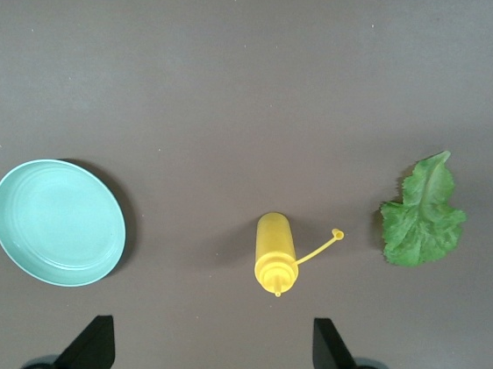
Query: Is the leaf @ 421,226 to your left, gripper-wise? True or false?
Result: False
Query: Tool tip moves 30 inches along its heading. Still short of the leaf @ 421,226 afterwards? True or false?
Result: False
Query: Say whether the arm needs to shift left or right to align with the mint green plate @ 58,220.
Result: left
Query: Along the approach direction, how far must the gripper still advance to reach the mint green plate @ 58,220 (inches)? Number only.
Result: 13.8
